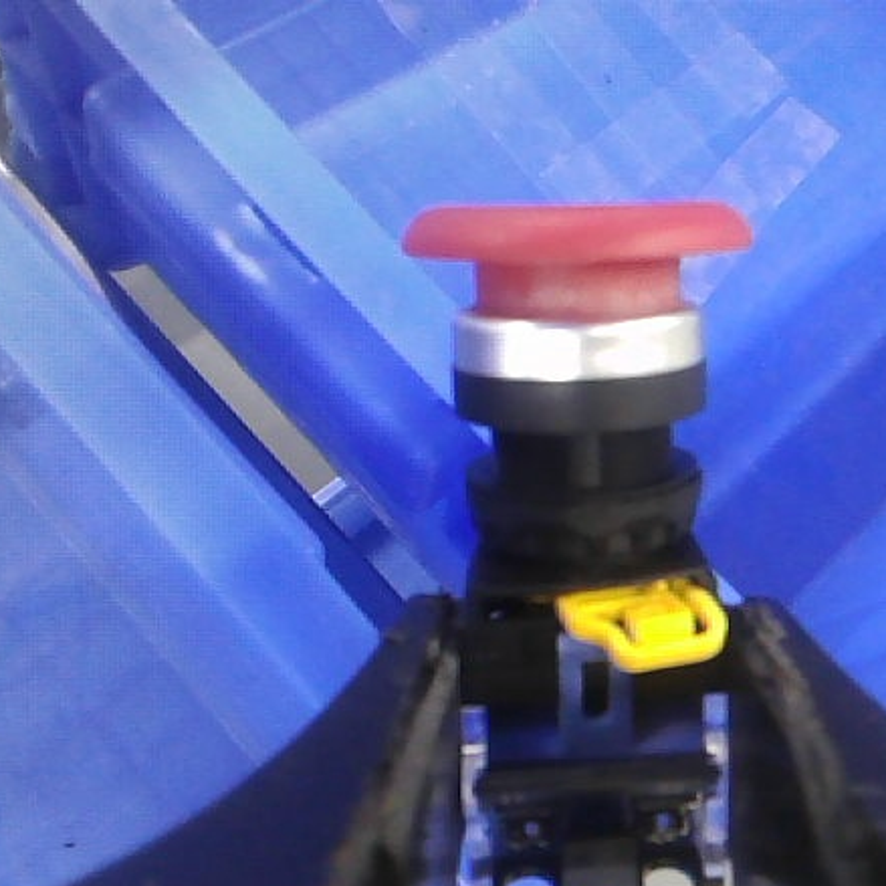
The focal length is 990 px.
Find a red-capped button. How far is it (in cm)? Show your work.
Position in the image: (572, 263)
Opposite edges: (576, 204), (578, 321)
Size in the image = √((578 - 576)² + (321 - 204)²) = 117 px
Actual size ≈ 1.2 cm
Depth = focal length × actual size / size in the image = 990 × 1.2 / 117 = 10.2 cm
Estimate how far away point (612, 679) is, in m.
0.113
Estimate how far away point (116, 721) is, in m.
0.306
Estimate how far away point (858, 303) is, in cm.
45.6
